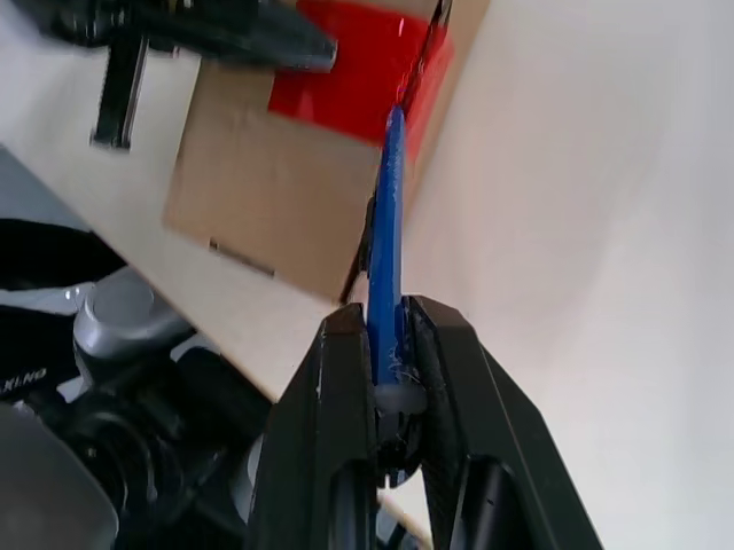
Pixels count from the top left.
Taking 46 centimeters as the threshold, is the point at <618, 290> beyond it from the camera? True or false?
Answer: False.
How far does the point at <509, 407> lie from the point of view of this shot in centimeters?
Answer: About 6.4 centimeters.
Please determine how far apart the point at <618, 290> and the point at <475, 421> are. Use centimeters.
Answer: About 17.9 centimeters.
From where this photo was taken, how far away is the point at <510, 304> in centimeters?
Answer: About 22.5 centimeters.
